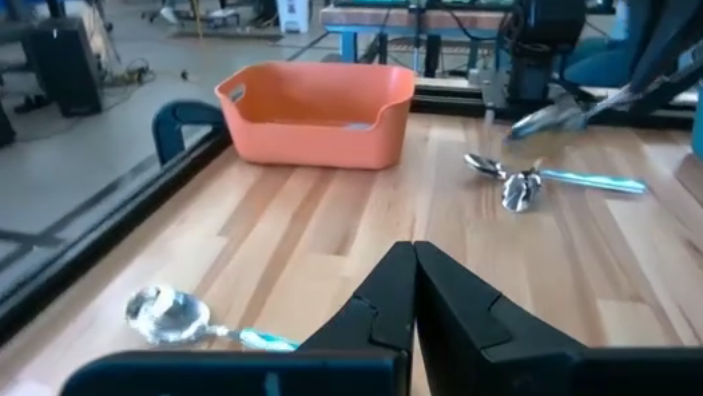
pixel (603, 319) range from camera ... 0.27 m
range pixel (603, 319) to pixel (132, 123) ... 3.18 m
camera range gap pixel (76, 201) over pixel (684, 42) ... 1.82 m
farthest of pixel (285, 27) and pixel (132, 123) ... pixel (285, 27)
